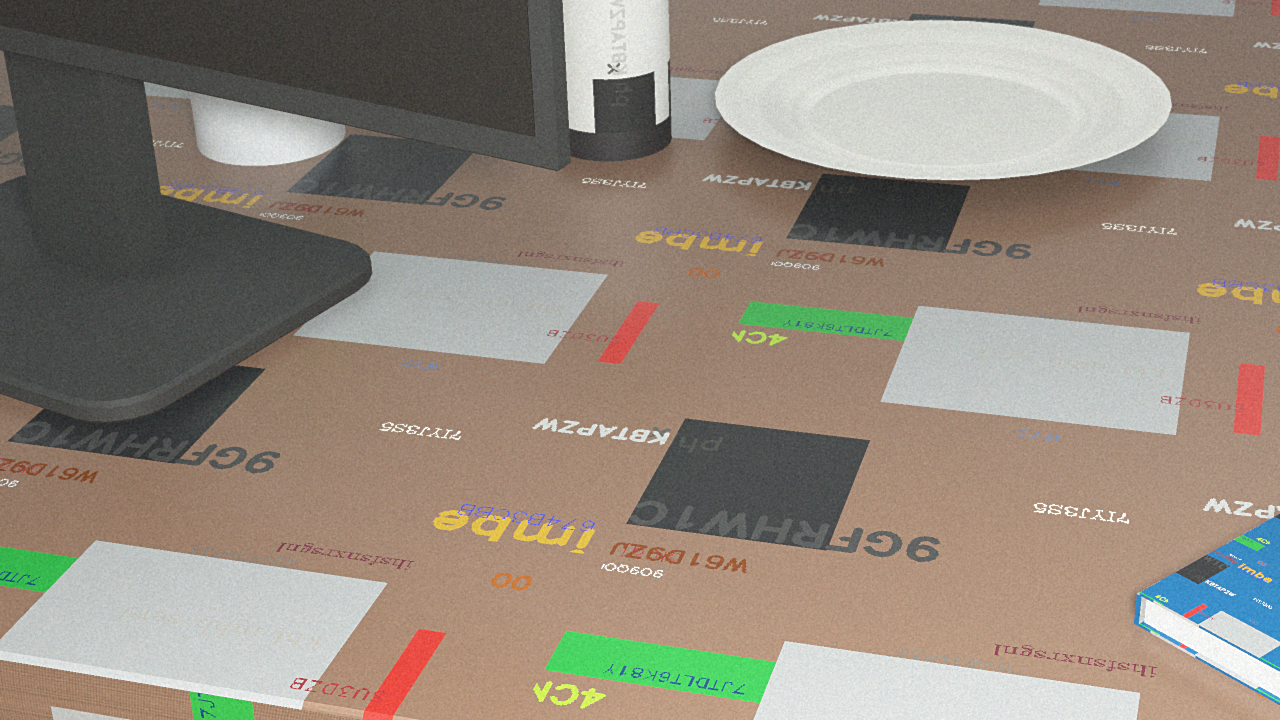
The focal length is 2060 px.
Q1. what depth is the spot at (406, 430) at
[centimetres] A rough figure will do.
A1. 79 cm

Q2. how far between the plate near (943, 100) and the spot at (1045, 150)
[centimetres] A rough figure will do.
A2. 9 cm

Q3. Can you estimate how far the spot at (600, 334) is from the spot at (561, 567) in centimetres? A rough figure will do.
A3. 17 cm

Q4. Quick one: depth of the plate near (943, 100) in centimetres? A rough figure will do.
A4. 107 cm

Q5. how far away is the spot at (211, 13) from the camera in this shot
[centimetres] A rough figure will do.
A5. 78 cm

